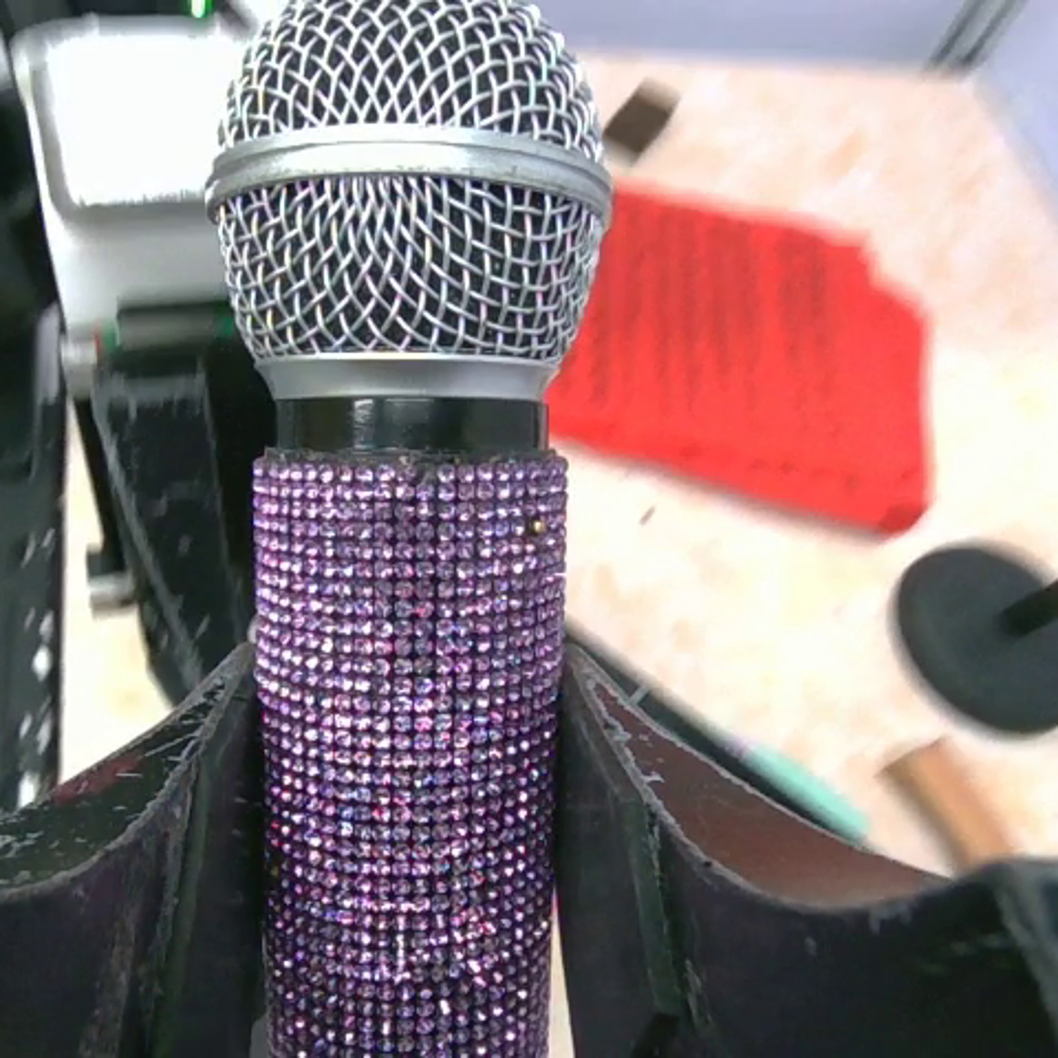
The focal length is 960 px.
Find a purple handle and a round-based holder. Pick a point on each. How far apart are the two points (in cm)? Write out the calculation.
Purple handle: at (406, 541), depth ≈ 10.7 cm
Round-based holder: at (1003, 677), depth ≈ 49.3 cm
Difference across the image ≈ 30.5 cm
Depth difference = 49.3 − 10.7 = 38.6 cm
Total distance = √(difference across the image² + depth difference²) = √(30.5² + 38.6²) = 49.2 cm
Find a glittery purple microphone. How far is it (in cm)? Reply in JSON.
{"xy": [406, 181], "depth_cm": 10.0}
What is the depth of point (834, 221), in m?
0.66
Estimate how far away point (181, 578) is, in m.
0.20
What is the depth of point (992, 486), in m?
0.57
